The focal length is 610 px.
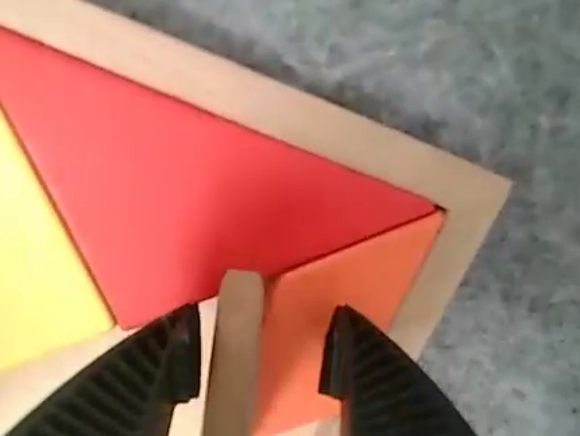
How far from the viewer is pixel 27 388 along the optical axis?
0.14m

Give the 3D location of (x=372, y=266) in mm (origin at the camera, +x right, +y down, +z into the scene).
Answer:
(17, 10, 126)

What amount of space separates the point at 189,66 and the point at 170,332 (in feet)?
0.16

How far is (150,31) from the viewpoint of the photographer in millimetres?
110

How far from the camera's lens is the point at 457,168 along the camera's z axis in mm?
122

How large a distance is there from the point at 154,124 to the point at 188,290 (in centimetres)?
3.5

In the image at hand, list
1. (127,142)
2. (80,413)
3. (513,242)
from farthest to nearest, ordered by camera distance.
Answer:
(513,242), (127,142), (80,413)

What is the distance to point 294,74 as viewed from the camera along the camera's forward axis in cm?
12.2

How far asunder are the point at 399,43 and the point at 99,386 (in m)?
0.08

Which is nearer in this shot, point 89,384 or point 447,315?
point 89,384

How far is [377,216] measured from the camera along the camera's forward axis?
122 millimetres

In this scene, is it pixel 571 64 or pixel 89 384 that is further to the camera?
pixel 571 64

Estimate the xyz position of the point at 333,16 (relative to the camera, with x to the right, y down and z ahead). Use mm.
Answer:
(8, -39, 119)

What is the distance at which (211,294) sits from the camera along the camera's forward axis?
0.12m

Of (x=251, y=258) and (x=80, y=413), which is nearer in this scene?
(x=80, y=413)

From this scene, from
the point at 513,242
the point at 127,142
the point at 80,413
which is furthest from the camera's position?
the point at 513,242

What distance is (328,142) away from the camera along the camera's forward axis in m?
0.12

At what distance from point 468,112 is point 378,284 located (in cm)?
3.9

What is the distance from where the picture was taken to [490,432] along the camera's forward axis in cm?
15.2

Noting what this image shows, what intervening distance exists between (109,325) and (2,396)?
0.04 meters

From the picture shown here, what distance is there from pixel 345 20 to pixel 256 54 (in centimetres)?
1.8

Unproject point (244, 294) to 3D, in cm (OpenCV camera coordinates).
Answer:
(-0.9, 1.5, 11.9)

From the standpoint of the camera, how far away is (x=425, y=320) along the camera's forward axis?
13.1 centimetres
